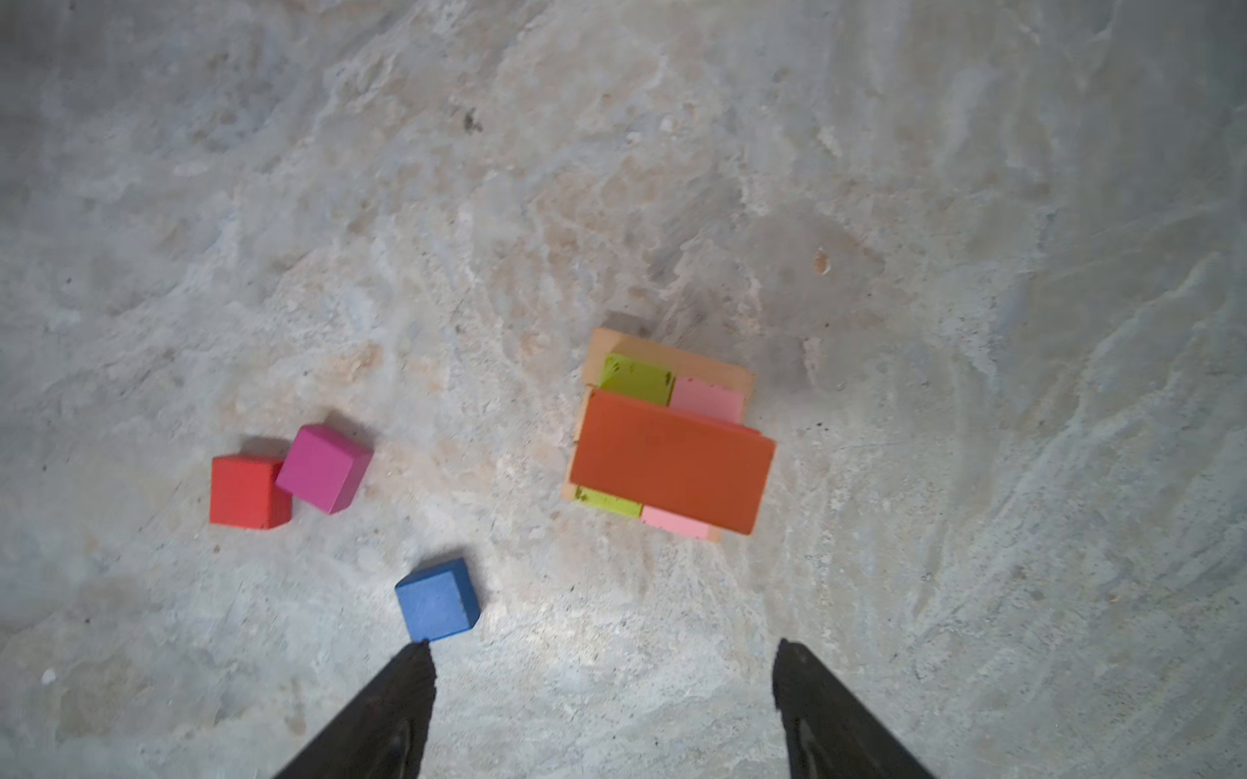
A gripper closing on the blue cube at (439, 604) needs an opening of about 1.3 in.
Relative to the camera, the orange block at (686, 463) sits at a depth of 5.5 in.
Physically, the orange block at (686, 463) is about 2.4 in in length.
